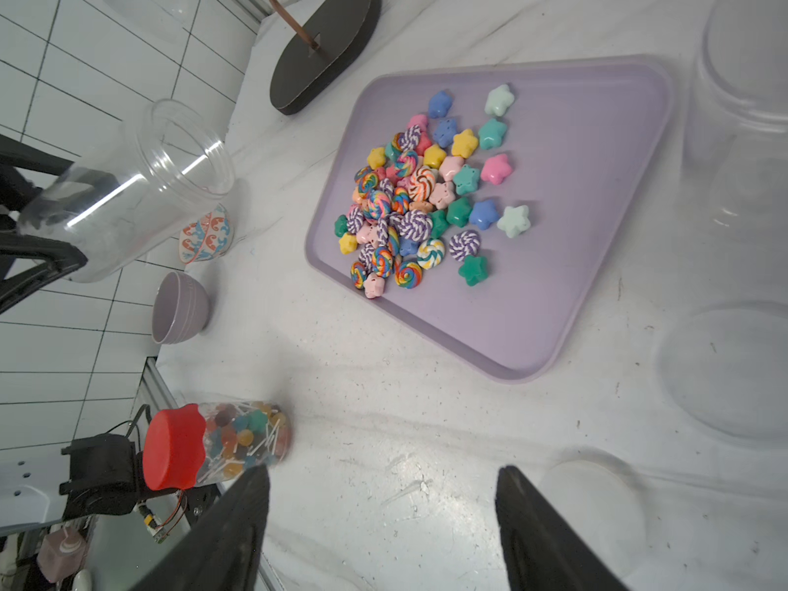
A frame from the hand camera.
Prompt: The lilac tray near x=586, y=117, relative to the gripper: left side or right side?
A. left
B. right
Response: B

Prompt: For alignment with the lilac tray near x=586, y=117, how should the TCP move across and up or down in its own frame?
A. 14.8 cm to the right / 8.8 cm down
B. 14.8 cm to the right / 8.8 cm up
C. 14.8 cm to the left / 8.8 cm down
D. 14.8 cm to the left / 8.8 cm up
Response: B

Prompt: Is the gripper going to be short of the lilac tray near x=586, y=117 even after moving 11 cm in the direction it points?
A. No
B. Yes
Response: B

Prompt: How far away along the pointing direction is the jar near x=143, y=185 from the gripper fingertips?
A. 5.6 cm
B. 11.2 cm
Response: B

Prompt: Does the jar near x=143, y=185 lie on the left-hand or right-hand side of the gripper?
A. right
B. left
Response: B

